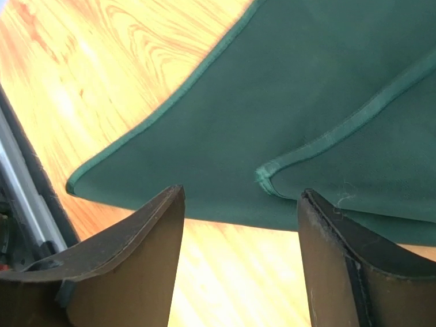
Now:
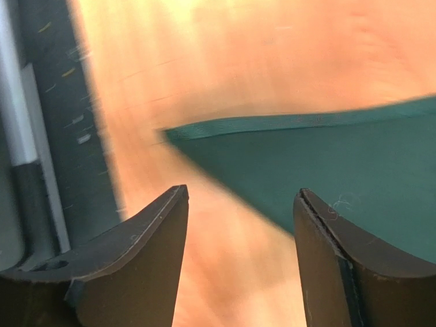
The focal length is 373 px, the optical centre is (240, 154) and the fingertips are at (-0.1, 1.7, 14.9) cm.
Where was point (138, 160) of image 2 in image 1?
[81, 214]
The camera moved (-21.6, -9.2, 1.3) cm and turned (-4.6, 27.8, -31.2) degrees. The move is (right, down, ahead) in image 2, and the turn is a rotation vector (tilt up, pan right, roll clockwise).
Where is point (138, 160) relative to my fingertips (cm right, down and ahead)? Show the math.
Same point in image 1: (81, 214)
Lens distortion: small
Without the rotation = (81, 214) rotated by (4.6, -27.8, 31.2) degrees = (-213, 8)
Disparity in x = -213 - 138 = -351 px
Pixels from centre = -213 - 240 = -453 px
Depth = (focal length × move right - pixels from centre × move ahead) / disparity = (373 × (-21.6) - (-453) × 1.3) / (-351) = (-8056.8 - (-588.9)) / (-351) = -7467.9 / (-351) = 21.3 cm
Right of the camera = (x - centre x) × depth / focal length = (138 - 240) × 21.3 / 373 = -5.8 cm
Down from the camera = (y - centre y) × depth / focal length = (160 - 154) × 21.3 / 373 = 0.3 cm
From the fingertips = (right, down, depth) - fingertips = (-5.8, 0.3, 21.3) - (-0.1, 1.7, 14.9) = (-5.7, -1.4, 6.4) cm
Between the fingers? no
